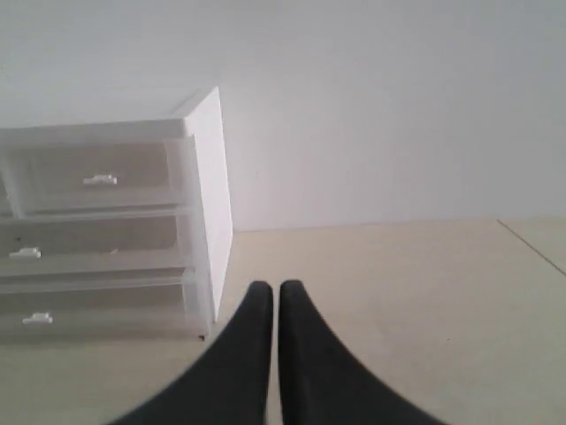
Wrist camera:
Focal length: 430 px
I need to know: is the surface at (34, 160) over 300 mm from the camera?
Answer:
Yes
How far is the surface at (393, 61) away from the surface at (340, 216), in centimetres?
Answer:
24.3
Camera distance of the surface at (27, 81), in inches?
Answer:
24.0
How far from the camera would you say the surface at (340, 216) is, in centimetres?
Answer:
69.1
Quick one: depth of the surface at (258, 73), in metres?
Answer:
0.607
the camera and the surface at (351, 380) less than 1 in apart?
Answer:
No
